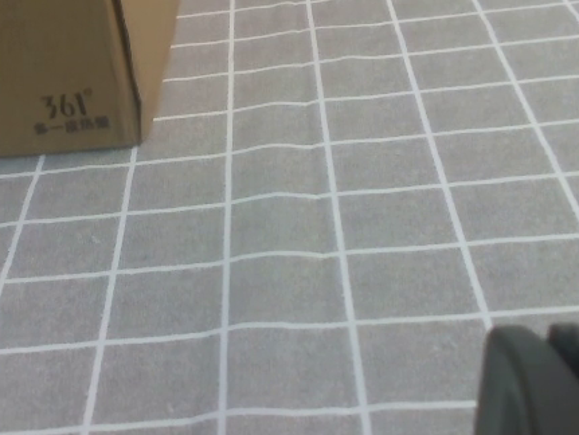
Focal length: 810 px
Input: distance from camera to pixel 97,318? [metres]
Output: approx. 0.313 metres
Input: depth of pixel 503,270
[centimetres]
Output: approx. 32.0 centimetres
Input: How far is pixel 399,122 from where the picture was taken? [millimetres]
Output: approx. 402 millimetres
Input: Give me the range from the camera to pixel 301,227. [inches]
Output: approx. 13.6 inches
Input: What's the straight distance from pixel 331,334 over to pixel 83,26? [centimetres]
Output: approx. 17.7 centimetres
